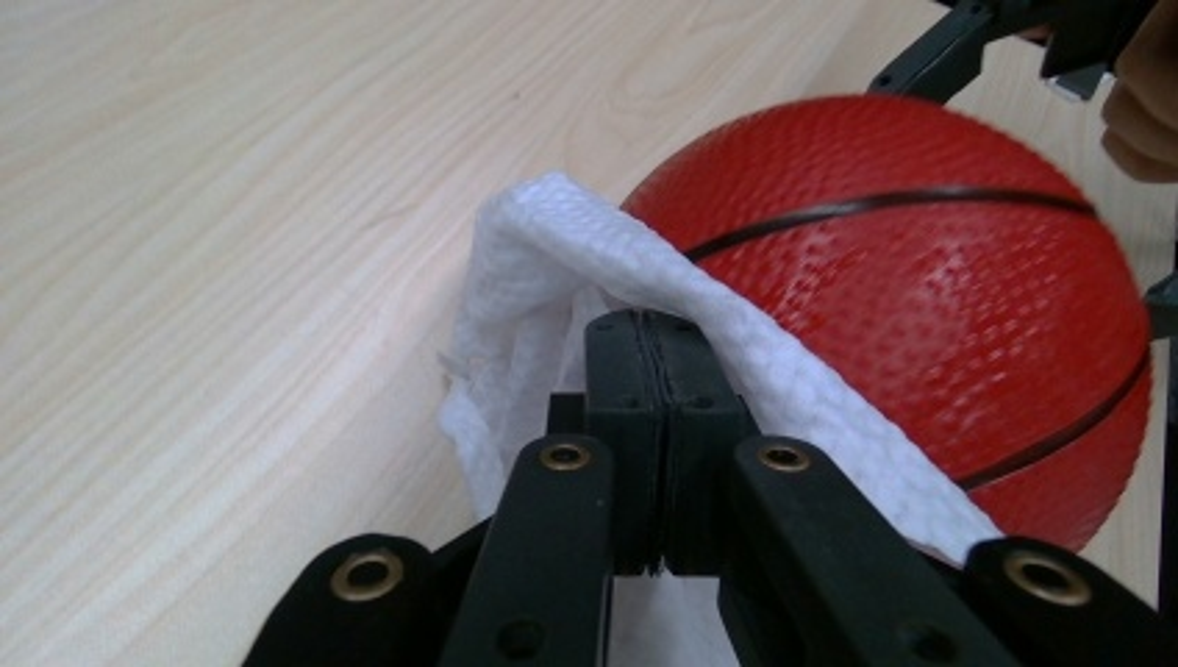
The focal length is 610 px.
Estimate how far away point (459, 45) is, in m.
0.296
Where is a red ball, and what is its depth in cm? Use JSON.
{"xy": [951, 284], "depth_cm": 11.4}
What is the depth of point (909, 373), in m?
0.094
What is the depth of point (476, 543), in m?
0.070
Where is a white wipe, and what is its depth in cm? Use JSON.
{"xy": [570, 259], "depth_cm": 11.8}
